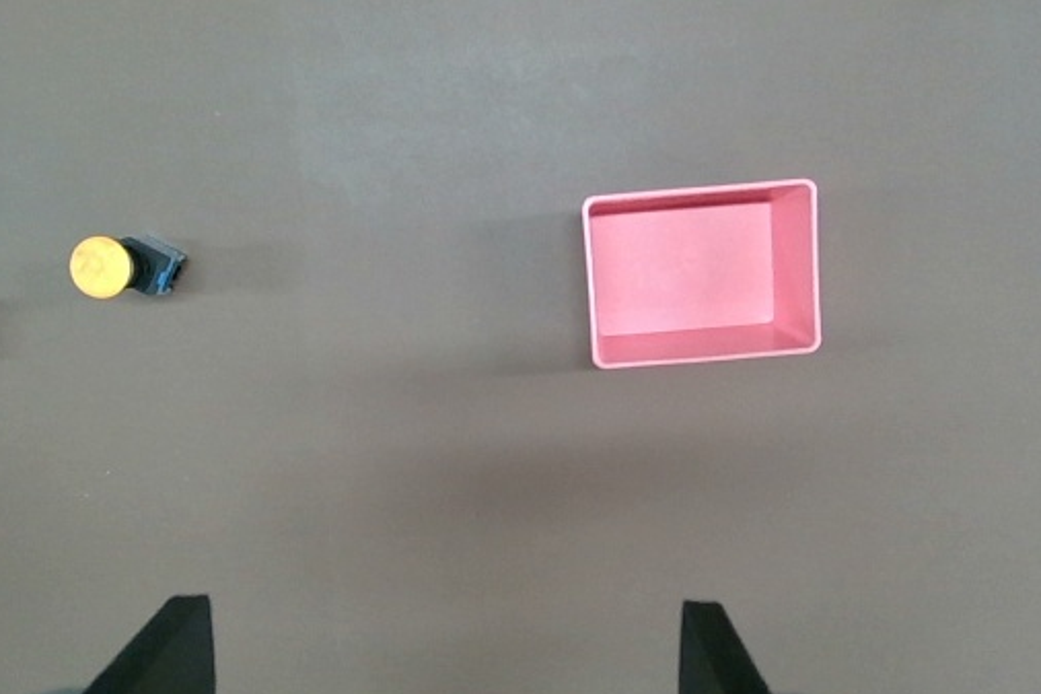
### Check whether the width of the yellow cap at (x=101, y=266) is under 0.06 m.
Yes

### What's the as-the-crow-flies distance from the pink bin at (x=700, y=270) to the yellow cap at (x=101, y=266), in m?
Around 0.396 m, point to point.

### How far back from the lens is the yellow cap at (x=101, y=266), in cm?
It's about 49.6 cm away.

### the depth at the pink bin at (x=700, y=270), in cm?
The camera is 56.3 cm from the pink bin at (x=700, y=270).

